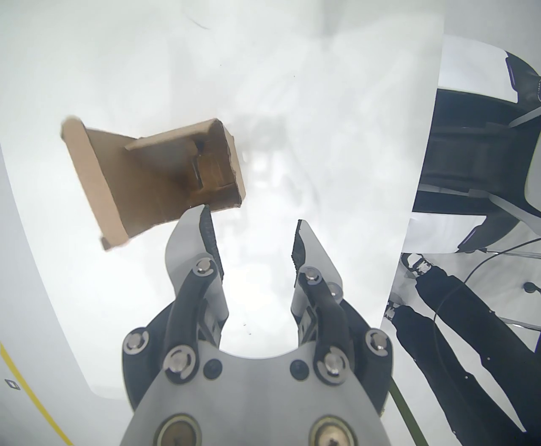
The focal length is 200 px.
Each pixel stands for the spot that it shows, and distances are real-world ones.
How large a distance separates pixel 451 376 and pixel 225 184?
0.913m

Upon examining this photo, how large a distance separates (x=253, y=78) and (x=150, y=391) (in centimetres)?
28.9

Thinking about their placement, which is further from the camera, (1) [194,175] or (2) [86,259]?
(2) [86,259]

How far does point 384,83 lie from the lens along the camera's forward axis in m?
0.242

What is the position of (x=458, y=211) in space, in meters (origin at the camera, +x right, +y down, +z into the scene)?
(0.576, -0.044, 0.550)

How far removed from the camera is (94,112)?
0.783ft

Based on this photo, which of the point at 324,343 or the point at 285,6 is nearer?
the point at 324,343

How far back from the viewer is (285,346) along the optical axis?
0.368 meters

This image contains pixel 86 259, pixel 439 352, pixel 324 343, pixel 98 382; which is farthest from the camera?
pixel 439 352

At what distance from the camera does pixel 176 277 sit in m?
0.093

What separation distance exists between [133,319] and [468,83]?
89.5 centimetres

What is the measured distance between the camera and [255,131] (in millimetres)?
255

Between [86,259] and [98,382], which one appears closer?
[86,259]

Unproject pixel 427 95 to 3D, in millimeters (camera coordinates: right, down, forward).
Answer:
(222, -172, 247)

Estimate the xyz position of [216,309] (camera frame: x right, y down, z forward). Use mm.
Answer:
(-20, 38, 92)

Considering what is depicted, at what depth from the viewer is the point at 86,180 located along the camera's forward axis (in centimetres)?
11.8

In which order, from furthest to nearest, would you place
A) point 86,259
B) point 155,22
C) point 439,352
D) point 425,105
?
point 439,352
point 86,259
point 425,105
point 155,22

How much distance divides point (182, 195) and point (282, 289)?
210 millimetres

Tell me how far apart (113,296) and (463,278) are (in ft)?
4.854

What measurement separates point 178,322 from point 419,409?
2228mm

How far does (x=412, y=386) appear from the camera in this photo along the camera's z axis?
1265mm

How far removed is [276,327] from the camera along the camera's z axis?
353 mm

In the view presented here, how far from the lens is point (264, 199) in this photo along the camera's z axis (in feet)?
0.929
